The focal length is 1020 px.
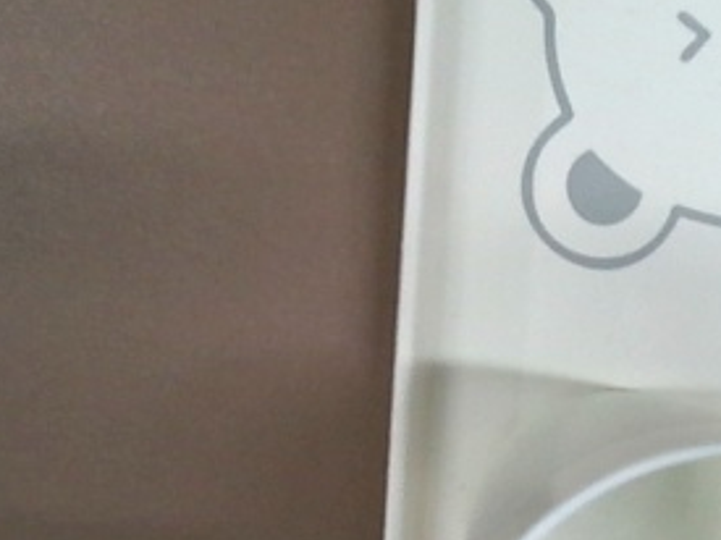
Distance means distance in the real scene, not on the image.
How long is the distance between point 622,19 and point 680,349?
0.066 meters

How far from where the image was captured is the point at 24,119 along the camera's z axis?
205 mm

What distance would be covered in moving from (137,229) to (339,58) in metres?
0.051

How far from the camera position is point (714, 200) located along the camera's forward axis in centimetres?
19.7

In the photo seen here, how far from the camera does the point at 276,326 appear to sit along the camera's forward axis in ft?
0.675

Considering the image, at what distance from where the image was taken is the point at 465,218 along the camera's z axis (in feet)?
0.650

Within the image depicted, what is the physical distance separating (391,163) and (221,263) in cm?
3.9

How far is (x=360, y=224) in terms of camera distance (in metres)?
0.204

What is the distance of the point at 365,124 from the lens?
202 mm

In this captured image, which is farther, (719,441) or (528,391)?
(528,391)

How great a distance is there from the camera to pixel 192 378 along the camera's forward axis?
0.207 m

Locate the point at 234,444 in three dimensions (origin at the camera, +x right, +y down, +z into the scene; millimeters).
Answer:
(-25, 35, 208)

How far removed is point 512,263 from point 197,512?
0.267ft

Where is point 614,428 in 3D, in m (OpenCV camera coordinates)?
(0.048, 0.030, 0.188)

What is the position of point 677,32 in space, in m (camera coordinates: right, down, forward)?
(0.061, -0.046, 0.194)

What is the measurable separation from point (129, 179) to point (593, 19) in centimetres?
9.4

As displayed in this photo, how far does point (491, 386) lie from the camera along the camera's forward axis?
0.200 m

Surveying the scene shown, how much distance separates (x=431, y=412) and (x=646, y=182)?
62 millimetres

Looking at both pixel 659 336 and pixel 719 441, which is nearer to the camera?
pixel 719 441

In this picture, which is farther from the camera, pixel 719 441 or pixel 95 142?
pixel 95 142

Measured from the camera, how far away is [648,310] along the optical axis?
19.9 centimetres
